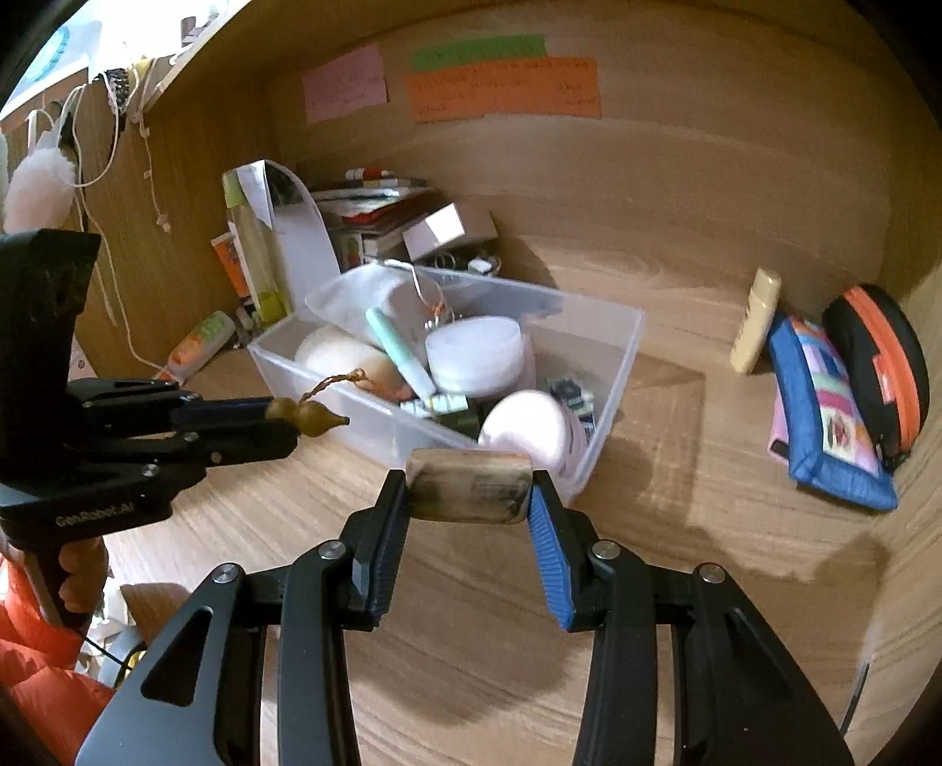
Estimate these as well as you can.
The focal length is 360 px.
Between the small wooden block and the small box near x=459, y=224, the one that lies farther from the camera is the small box.
Taking its longest dimension, the small wooden block measures about 3.8 centimeters.
The estimated depth of the cream bottle from the camera is 21.6 centimeters.
